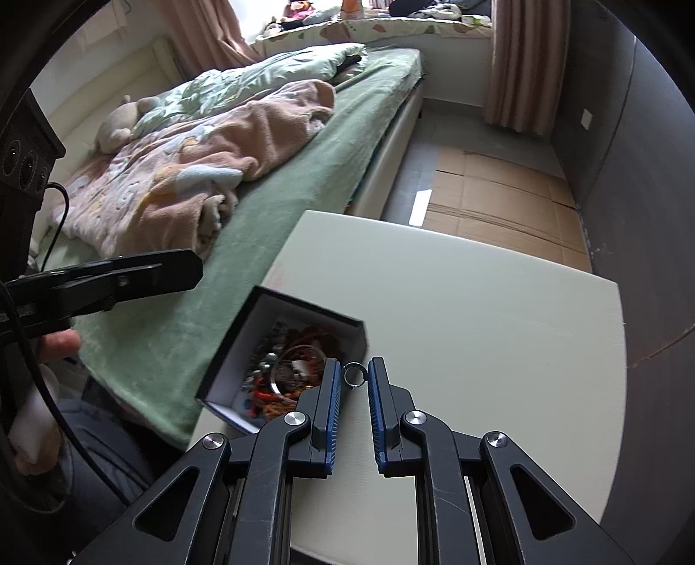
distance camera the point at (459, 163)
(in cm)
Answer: 104.2 cm
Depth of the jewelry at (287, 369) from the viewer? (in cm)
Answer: 21.4 cm
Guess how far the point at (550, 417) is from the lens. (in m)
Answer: 0.180 m
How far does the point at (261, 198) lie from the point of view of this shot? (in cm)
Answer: 37.7 cm
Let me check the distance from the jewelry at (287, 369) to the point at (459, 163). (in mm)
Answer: 1205 mm
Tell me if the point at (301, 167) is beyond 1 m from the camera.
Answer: No
